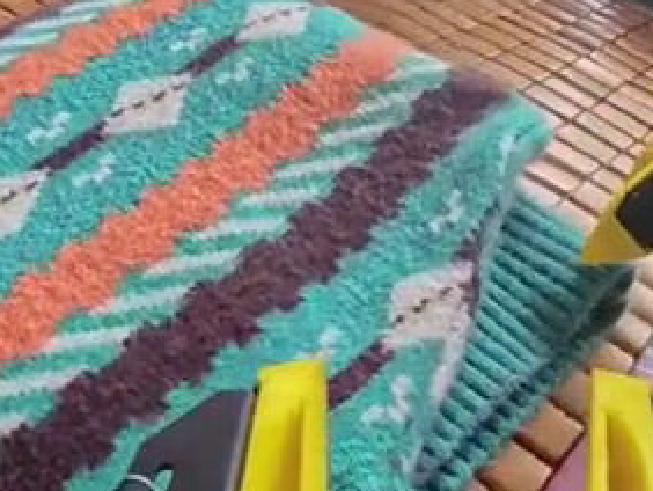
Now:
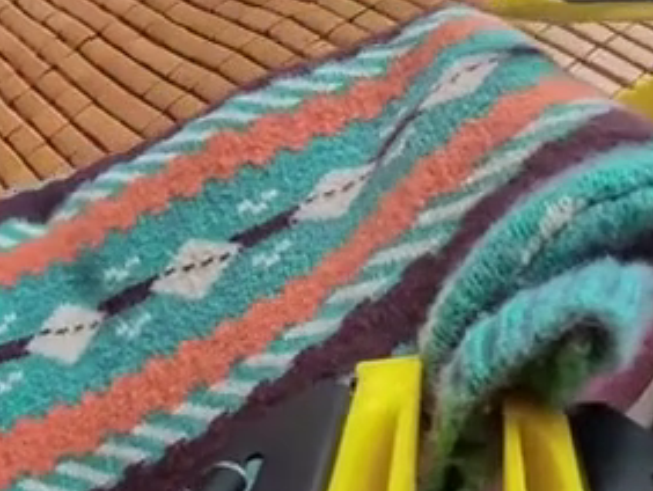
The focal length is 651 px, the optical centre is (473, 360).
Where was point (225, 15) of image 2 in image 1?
hidden
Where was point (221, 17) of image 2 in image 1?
hidden
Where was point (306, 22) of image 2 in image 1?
hidden
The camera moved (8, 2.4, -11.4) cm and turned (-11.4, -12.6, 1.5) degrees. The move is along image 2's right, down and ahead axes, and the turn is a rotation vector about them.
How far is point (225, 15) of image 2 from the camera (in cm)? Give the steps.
Same point in image 1: hidden, so can't triangulate
Depth by eye ≈ 49.1 cm
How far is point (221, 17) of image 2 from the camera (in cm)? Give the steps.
Same point in image 1: hidden, so can't triangulate
Depth by eye ≈ 49.2 cm
